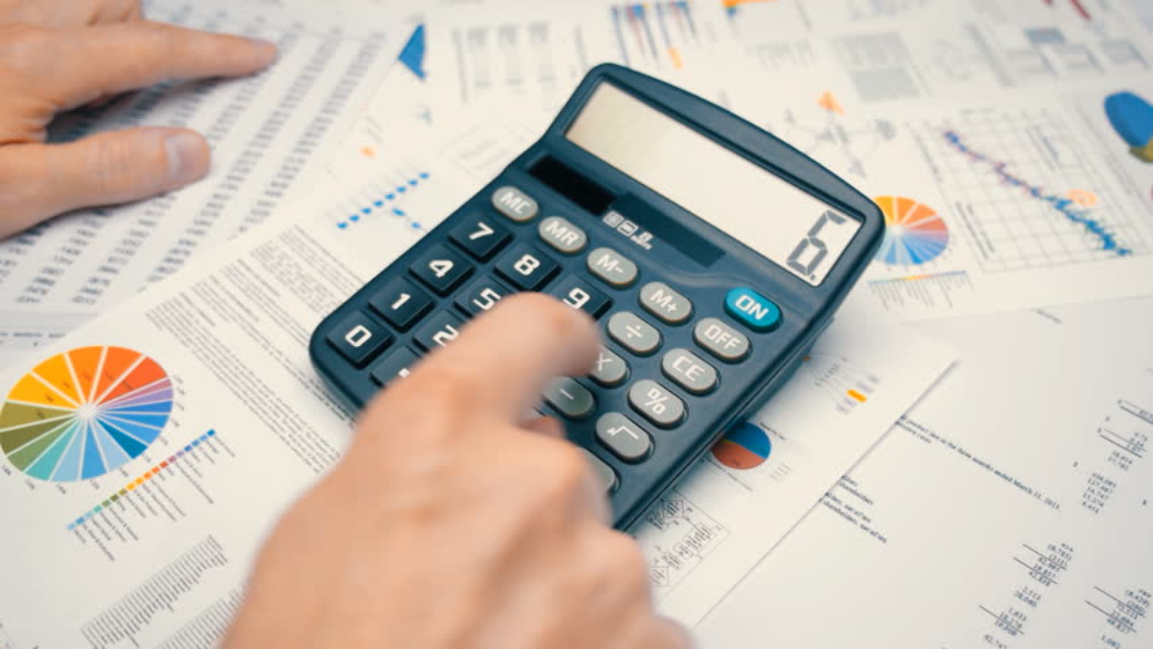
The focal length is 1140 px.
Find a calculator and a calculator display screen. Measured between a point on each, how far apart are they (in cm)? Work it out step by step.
Calculator: at (639, 268), depth: about 36.1 cm
Calculator display screen: at (715, 183), depth: about 37.0 cm
Difference in the image plane: about 3.7 cm
Depth difference = 37.0 - 36.1 = 0.9 cm
Straight-line distance = sqrt(difference in the image plane^2 + depth difference^2) = sqrt(3.7^2 + 0.9^2) = 3.8 cm
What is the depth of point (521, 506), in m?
0.254
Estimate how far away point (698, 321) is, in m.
0.348
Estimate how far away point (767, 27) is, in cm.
49.6
